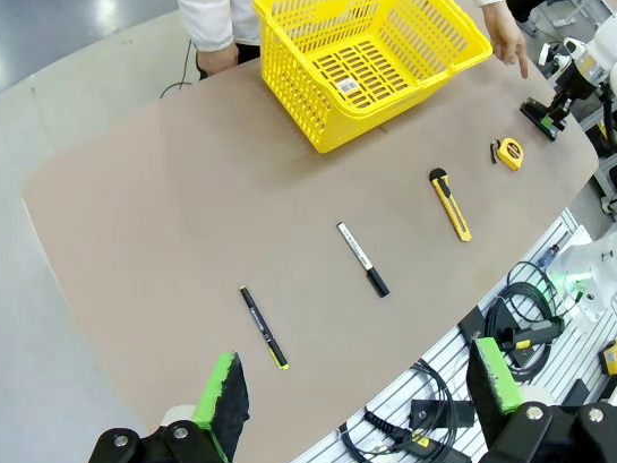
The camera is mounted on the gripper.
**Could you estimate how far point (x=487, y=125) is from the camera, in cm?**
Somewhere near 80.7 cm.

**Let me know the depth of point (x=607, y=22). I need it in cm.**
Close to 57.2 cm.

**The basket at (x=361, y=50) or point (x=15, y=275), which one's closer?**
It looks like the basket at (x=361, y=50) is nearer.

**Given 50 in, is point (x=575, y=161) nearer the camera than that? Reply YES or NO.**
YES

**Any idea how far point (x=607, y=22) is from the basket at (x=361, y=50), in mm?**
Roughly 519 mm in a straight line.

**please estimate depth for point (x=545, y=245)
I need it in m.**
0.936 m or so.

